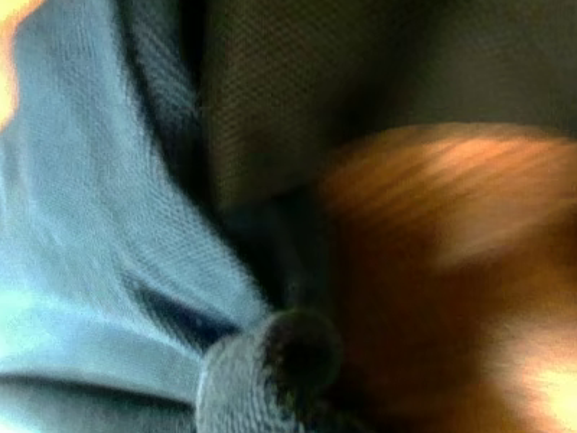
Query: Assess if pixel column 502, row 227 is at a larger distance from the camera than pixel column 74, row 127.
Result: no
Query: Report the point-to-point distance between pixel column 214, row 107 and pixel column 74, row 127. [mm] Answer in a sentence.
Result: Pixel column 214, row 107 and pixel column 74, row 127 are 51 mm apart.
Query: Depth to pixel column 429, row 168, please. [mm] Answer in a sentence.
Result: Pixel column 429, row 168 appears at a camera distance of 86 mm.
Query: Work out how far pixel column 393, row 95 is from the camera's viewpoint. [mm] Answer in a sentence.
Result: The camera sees pixel column 393, row 95 at a depth of 83 mm.
Query: Estimate the distance between the camera and pixel column 492, row 70. [mm] Answer in a sentence.
Result: Measured from the camera, pixel column 492, row 70 is 76 mm away.
Query: Camera distance of pixel column 486, row 0? [mm] Answer in a sentence.
Result: Relative to the camera, pixel column 486, row 0 sits at a depth of 73 mm.
